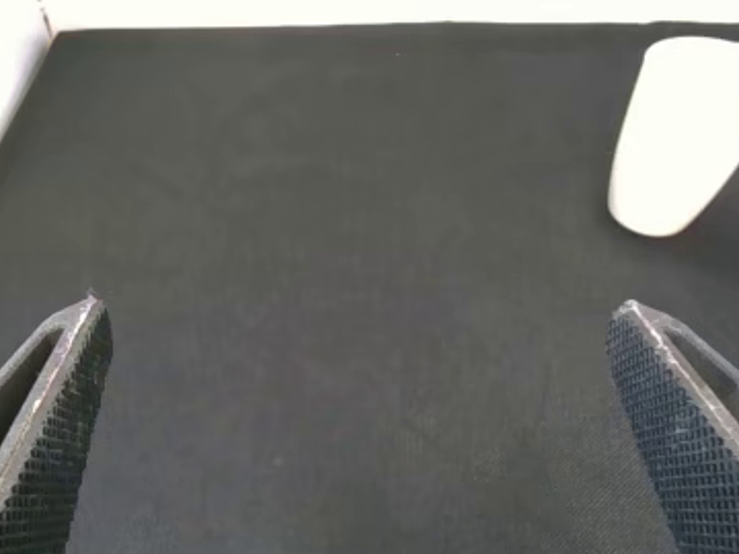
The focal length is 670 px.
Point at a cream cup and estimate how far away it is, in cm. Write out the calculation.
Pixel: (690, 132)
Edge pixels: (632, 97), (735, 167)
Apparent span = sqrt((735 - 632)^2 + (167 - 97)^2) = 125 px
Actual span: about 7.3 cm
Distance = focal length * actual span / apparent span = 670 * 7.3 / 125 = 39.1 cm
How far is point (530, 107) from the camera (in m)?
0.547
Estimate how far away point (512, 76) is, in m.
0.580
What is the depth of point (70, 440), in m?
0.103
